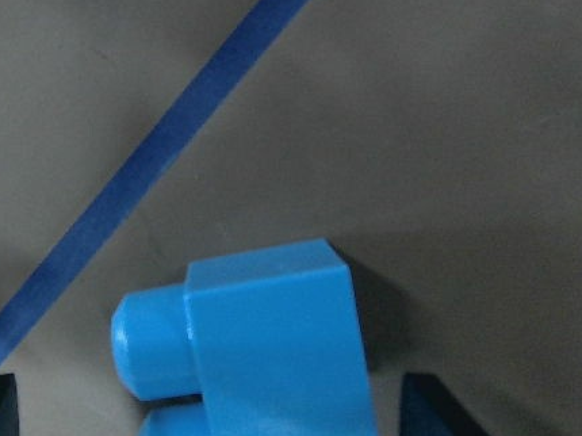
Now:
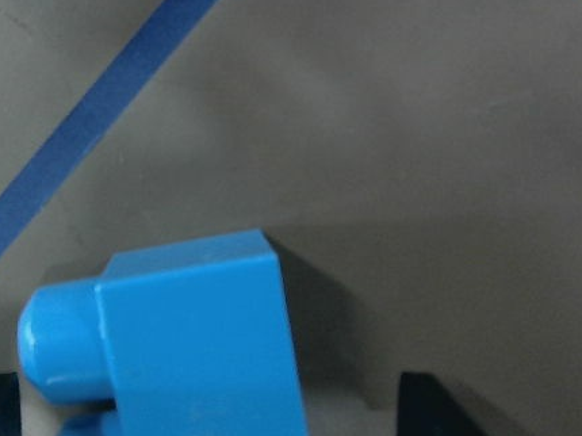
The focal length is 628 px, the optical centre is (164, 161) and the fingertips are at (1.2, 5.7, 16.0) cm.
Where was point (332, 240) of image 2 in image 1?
[391, 247]
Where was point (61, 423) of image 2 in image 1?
[143, 415]
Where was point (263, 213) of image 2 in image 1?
[327, 223]
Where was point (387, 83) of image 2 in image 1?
[444, 101]
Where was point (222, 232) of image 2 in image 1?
[290, 241]
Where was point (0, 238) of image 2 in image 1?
[86, 249]
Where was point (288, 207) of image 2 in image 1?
[351, 218]
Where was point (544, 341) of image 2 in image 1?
out of view
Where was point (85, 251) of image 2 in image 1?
[164, 259]
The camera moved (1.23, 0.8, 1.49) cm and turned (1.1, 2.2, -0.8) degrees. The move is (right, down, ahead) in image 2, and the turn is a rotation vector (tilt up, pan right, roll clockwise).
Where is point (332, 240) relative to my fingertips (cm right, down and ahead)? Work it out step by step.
In image 1: (391, 247)
Lens distortion: small
With the camera's turn undone = (391, 247) rotated by (-1.1, -2.2, 0.8) degrees = (363, 261)
Shift in x = 363 - 332 = 31 px
Pixels from centre = 363 - 164 = 199 px
Depth = (focal length * move right - pixels from centre * move ahead) / shift = (628 * 1.23 - 199 * 1.49) / 31 = (772.44 - 296.51) / 31 = 475.93 / 31 = 15.4 cm
Right of the camera = (x - centre x) * depth / focal length = (332 - 164) * 15.4 / 628 = 4.1 cm
Down from the camera = (y - centre y) * depth / focal length = (240 - 161) * 15.4 / 628 = 1.9 cm
Offset = (right, down, depth) - fingertips = (4.1, 1.9, 15.4) - (1.2, 5.7, 16.0) = (2.9, -3.8, -0.6) cm
If I closed now, would that point be between the fingertips? no
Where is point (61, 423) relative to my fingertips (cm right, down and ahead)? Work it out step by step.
In image 1: (143, 415)
Lens distortion: small
With the camera's turn undone = (143, 415) rotated by (-1.1, -2.2, 0.8) degrees = (115, 429)
Shift in x = 115 - 61 = 54 px
Pixels from centre = 115 - 164 = -49 px
Depth = (focal length * move right - pixels from centre * move ahead) / shift = (628 * 1.23 - (-49) * 1.49) / 54 = (772.44 - (-73.01)) / 54 = 845.45 / 54 = 15.7 cm
Right of the camera = (x - centre x) * depth / focal length = (61 - 164) * 15.7 / 628 = -2.6 cm
Down from the camera = (y - centre y) * depth / focal length = (423 - 161) * 15.7 / 628 = 6.5 cm
Offset = (right, down, depth) - fingertips = (-2.6, 6.5, 15.7) - (1.2, 5.7, 16.0) = (-3.8, 0.8, -0.3) cm
If I closed now, would that point be between the fingertips? maybe
